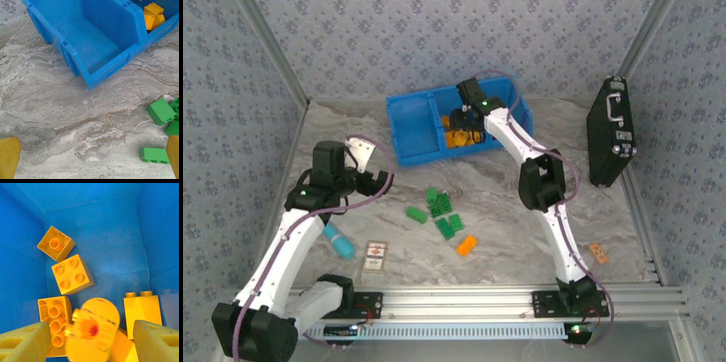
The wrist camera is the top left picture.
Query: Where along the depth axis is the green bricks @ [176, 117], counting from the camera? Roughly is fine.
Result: Roughly 28 cm
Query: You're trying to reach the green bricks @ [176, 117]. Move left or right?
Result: Right
